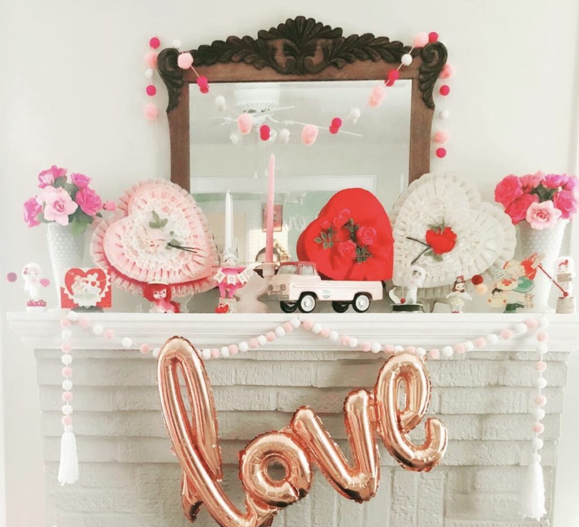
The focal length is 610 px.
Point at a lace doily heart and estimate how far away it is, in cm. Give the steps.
Position in the image: (157, 241)
Edge pixels: (101, 222), (217, 261)
Apparent span = sqrt((217 - 101)^2 + (261 - 222)^2) = 122 px
Real span ≈ 33.0 cm
Distance = focal length * real span / apparent span = 610 * 33.0 / 122 = 165.0 cm
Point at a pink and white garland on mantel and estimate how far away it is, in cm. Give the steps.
Position in the image: (350, 342)
Edge pixels: (62, 370), (545, 398)
Apparent span = sqrt((545 - 62)^2 + (398 - 370)^2) = 484 px
Real span ≈ 122.2 cm
Distance = focal length * real span / apparent span = 610 * 122.2 / 484 = 154.0 cm
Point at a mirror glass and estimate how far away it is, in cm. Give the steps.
Position in the image: (295, 160)
Edge pixels: (191, 179), (408, 125)
Apparent span = sqrt((408 - 191)^2 + (179 - 125)^2) = 224 px
Real span ≈ 63.0 cm
Distance = focal length * real span / apparent span = 610 * 63.0 / 224 = 171.6 cm
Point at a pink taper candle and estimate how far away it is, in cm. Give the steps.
Position in the image: (269, 210)
Edge pixels: (267, 262), (272, 153)
Apparent span = sqrt((272 - 267)^2 + (262 - 153)^2) = 109 px
Real span ≈ 29.2 cm
Distance = focal length * real span / apparent span = 610 * 29.2 / 109 = 163.4 cm
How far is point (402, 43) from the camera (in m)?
1.681
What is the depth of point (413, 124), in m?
1.684
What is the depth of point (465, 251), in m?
1.631
